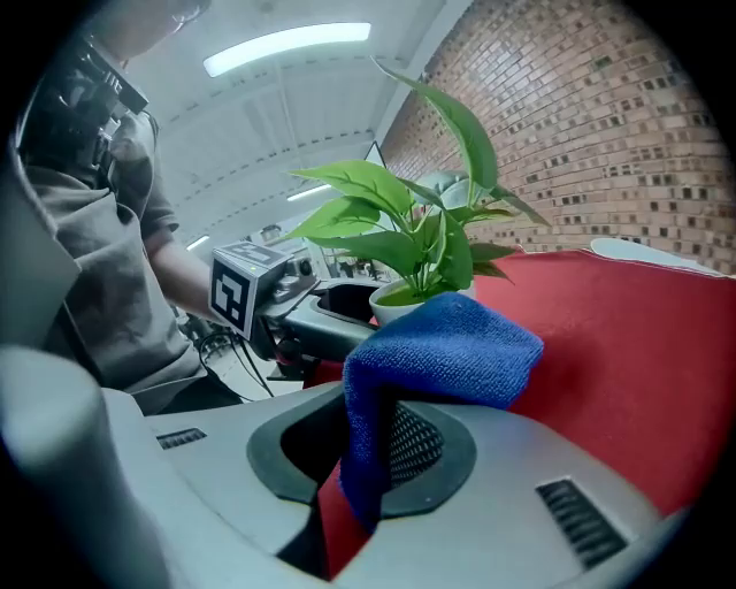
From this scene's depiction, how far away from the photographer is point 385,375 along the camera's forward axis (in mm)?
86

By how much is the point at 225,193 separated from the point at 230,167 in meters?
0.95

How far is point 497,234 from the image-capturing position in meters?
1.36

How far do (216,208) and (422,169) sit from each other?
4.72 metres

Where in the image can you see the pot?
(396, 303)

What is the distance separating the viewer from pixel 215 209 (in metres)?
3.37

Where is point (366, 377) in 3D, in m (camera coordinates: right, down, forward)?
(0.001, 0.045, 0.087)

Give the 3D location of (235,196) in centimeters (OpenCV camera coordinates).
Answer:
(-307.0, -232.3, 327.1)

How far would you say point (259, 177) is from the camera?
3.07 m

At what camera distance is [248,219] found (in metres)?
4.48

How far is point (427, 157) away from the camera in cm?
178.3

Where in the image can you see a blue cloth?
(443, 352)

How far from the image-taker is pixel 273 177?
331.0 centimetres

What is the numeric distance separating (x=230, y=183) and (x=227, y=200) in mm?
744

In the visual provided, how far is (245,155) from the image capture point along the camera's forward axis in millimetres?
2225

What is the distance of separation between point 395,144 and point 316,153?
1.61 metres
